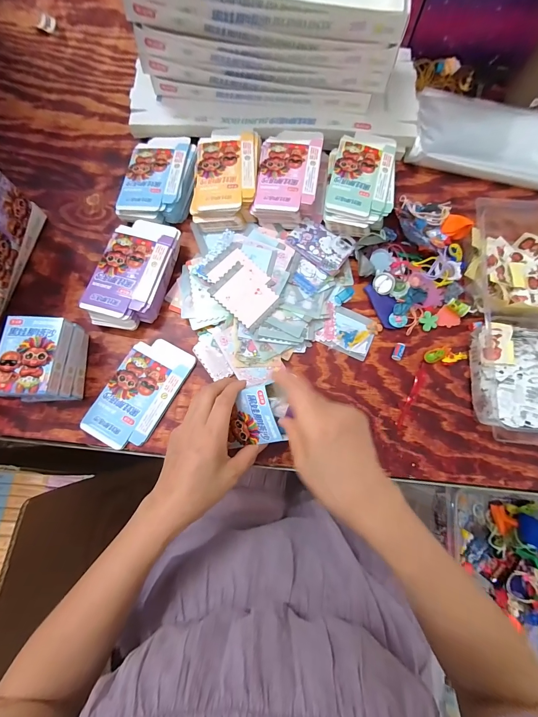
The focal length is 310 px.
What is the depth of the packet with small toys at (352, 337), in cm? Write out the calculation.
Opposite edges: (317, 330), (367, 355)
True size ≈ 7.8 cm
Size in pixels = √((367 − 317)² + (355 − 330)²) = 56 px
Distance from the camera = focal length × true size ÷ size in pixels = 310 × 7.8 ÷ 56 = 43.2 cm
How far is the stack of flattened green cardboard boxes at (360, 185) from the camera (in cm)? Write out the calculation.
Opposite edges: (359, 134), (359, 237)
True size ≈ 15.6 cm
Size in pixels = 237 − 134 = 103 px
Distance from the camera = focal length × true size ÷ size in pixels = 310 × 15.6 ÷ 103 = 47.0 cm
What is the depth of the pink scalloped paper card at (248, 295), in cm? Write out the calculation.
Opposite edges: (225, 273), (268, 316)
True size ≈ 8.3 cm
Size in pixels = √((268 − 225)² + (316 − 273)²) = 61 px
Distance from the camera = focal length × true size ÷ size in pixels = 310 × 8.3 ÷ 61 = 42.2 cm
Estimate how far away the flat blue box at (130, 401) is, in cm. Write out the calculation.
Opposite edges: (172, 344), (105, 445)
True size ≈ 16.1 cm
Size in pixels = √((172 − 105)² + (445 − 344)²) = 121 px
Distance from the camera = focal length × true size ÷ size in pixels = 310 × 16.1 ÷ 121 = 41.2 cm
